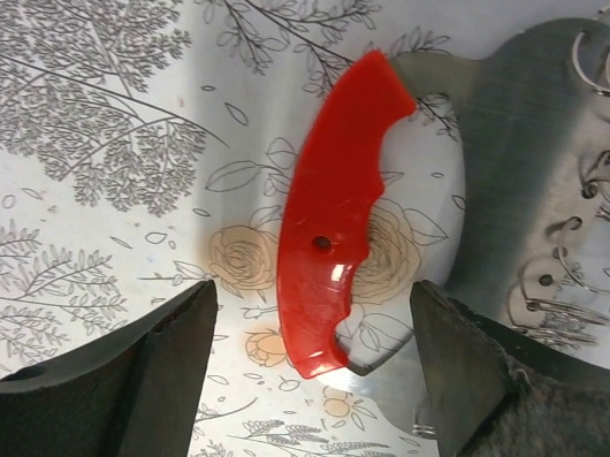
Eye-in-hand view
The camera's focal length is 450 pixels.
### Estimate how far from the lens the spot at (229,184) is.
The range from the camera to the spot at (229,184) is 149 mm.

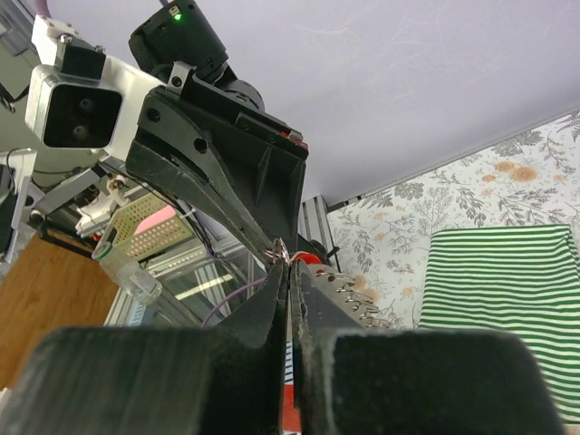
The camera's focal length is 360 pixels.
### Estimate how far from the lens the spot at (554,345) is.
The range from the camera to the spot at (554,345) is 402 mm.

